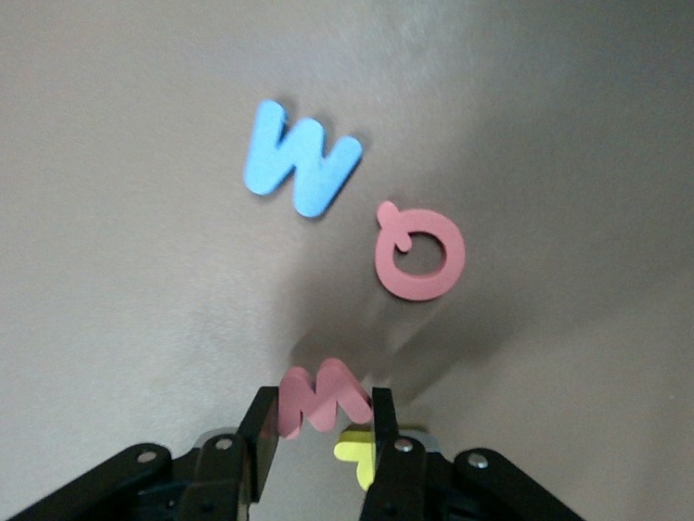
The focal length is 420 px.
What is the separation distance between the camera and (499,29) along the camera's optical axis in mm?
141

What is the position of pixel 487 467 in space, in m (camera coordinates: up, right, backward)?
(-0.051, 0.035, -0.106)

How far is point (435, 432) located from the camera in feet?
0.555

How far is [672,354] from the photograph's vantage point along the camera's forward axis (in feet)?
0.513

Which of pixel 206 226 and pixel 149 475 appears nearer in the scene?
pixel 149 475

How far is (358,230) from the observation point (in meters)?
0.157

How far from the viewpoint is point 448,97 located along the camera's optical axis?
0.147m

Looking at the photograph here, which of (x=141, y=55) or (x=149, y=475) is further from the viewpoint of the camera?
(x=141, y=55)

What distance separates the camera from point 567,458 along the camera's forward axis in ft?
0.547

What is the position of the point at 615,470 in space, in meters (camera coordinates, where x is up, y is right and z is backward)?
(-0.082, 0.106, -0.166)

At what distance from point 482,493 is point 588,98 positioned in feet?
0.427

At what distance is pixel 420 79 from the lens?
5.75 inches

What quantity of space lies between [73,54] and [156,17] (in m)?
0.035

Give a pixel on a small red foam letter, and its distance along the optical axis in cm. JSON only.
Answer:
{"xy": [324, 397], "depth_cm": 14.8}

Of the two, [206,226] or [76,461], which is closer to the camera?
[206,226]

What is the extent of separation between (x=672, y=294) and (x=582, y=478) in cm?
8.0

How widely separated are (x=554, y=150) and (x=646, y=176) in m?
0.034

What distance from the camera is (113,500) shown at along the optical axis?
94 millimetres

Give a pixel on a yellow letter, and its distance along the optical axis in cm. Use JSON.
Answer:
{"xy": [356, 454], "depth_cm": 16.5}
